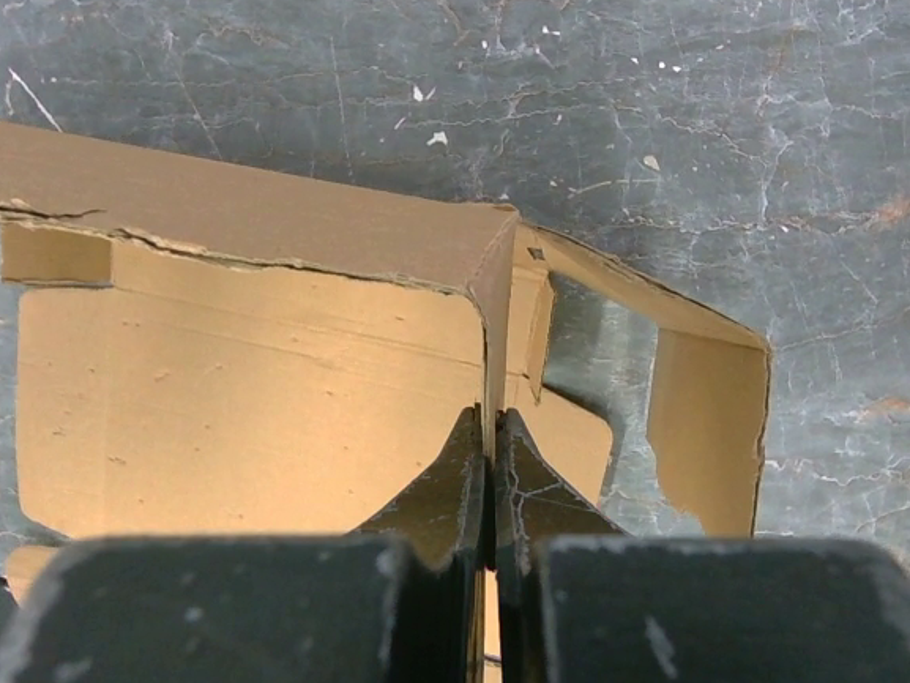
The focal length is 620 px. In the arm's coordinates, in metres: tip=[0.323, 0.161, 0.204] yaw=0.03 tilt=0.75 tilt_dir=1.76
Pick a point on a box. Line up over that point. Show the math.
Box: at (256, 347)
Where the gripper would land: (543, 333)
Offset right in the image ~ -0.169 m
Offset up in the image ~ -0.013 m
Image right, in the arm's axes = (cos(yaw), sin(yaw)) = (cos(0.03), sin(0.03)) = (1.000, 0.030)
Image up, in the arm's axes = (-sin(yaw), cos(yaw)) = (-0.030, 1.000)
Move = offset right * image right + offset up * image up = -0.169 * (1.000, 0.030) + (-0.013) * (-0.030, 1.000) = (-0.169, -0.018) m
New position = tip + move = (0.323, 0.161) + (-0.169, -0.018) = (0.154, 0.143) m
Length of the move = sqrt((-0.169)**2 + (-0.018)**2) = 0.170 m
Lined up to begin with (within 0.02 m)? 0.170 >= 0.02, so no
